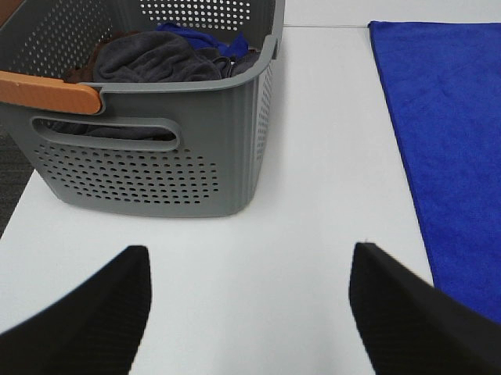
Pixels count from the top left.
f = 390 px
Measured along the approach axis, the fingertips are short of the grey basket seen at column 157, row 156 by 21.7 cm.
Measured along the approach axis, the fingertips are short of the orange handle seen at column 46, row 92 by 17.7 cm.
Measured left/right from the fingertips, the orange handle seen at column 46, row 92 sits 14.0 cm left.
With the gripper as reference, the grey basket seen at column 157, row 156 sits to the left.
